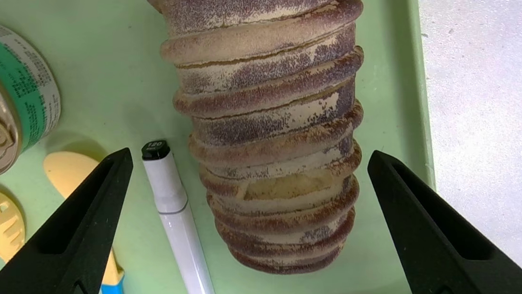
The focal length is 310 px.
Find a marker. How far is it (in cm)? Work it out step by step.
Position in the image: (182, 229)
Edge pixels: (169, 242), (198, 234)
Size in pixels = sqrt((198 - 169)^2 + (242 - 234)^2) = 30 px
Physical size ≈ 1.8 cm
Depth = focal length * physical size / size in pixels = 310 * 1.8 / 30 = 18.6 cm
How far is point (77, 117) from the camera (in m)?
0.166
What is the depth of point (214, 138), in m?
0.107
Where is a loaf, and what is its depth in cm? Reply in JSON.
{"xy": [268, 143], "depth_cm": 10.2}
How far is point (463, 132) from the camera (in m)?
0.145
